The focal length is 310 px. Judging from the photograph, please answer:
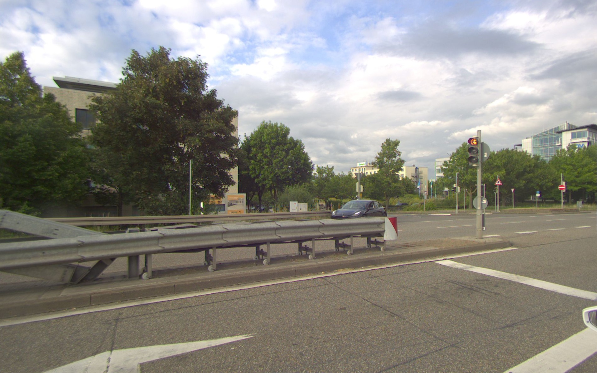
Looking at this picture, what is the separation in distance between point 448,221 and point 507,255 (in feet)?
35.8

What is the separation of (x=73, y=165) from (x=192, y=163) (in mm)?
11523

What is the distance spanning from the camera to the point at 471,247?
26.5 feet

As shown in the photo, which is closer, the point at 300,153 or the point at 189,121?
the point at 189,121

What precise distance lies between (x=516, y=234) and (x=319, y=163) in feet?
214

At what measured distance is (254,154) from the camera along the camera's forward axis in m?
43.3

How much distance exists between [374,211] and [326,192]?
210 ft

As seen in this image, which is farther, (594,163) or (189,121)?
(594,163)

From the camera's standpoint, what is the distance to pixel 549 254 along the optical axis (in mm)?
7499

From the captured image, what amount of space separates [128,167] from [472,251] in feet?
50.0

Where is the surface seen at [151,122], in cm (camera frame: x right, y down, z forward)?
(-741, -315, 1519)

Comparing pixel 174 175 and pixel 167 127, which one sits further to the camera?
pixel 174 175

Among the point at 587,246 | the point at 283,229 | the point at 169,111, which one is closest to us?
the point at 283,229

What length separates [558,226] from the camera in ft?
46.4

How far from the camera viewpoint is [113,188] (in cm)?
2871

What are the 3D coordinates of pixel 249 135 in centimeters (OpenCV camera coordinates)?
(-713, -724, 4284)

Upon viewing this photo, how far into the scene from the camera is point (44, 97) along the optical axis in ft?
69.3

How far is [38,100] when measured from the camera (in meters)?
20.0

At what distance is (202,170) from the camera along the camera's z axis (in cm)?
1706

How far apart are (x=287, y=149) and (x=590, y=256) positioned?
3680cm

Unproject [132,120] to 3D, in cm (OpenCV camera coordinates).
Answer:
(-788, -308, 1432)

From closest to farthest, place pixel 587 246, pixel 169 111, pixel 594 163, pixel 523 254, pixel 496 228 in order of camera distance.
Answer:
1. pixel 523 254
2. pixel 587 246
3. pixel 496 228
4. pixel 169 111
5. pixel 594 163

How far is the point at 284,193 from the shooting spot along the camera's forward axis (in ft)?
116
